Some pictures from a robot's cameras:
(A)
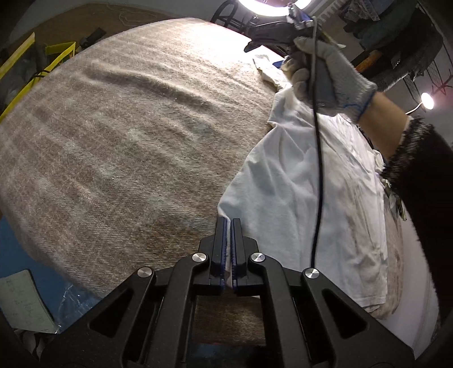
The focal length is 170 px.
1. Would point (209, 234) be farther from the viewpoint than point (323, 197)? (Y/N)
N
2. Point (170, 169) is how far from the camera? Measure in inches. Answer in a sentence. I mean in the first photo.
The photo places point (170, 169) at a depth of 5 inches.
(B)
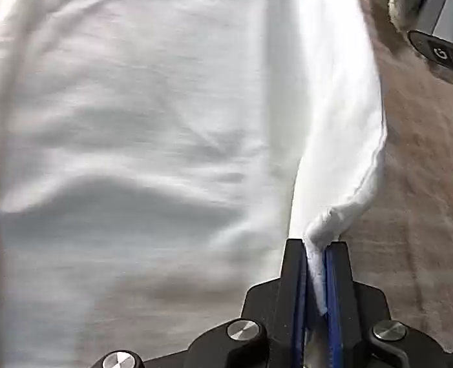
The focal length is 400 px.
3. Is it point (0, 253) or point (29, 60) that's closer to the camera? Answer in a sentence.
Comparing point (0, 253) with point (29, 60), the nearer to the camera is point (0, 253).
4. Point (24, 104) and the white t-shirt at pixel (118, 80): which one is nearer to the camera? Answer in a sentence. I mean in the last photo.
Checking point (24, 104) against the white t-shirt at pixel (118, 80), the one with less depth is point (24, 104).
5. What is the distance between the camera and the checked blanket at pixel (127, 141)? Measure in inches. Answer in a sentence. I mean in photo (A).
The checked blanket at pixel (127, 141) has a depth from the camera of 5 inches.
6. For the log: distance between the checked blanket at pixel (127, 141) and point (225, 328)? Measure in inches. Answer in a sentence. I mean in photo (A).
The real-world distance between the checked blanket at pixel (127, 141) and point (225, 328) is approximately 6 inches.
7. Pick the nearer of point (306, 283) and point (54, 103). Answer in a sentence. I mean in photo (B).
Looking at point (306, 283) and point (54, 103), what sits nearer the lens is point (306, 283).
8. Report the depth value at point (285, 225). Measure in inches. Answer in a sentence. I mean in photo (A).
From the lens, point (285, 225) is about 6 inches away.
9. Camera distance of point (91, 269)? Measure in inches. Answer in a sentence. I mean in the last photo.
The range from the camera to point (91, 269) is 5 inches.
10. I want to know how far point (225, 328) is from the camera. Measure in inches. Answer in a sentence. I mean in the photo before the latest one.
Seen from the camera, point (225, 328) lies at a depth of 3 inches.
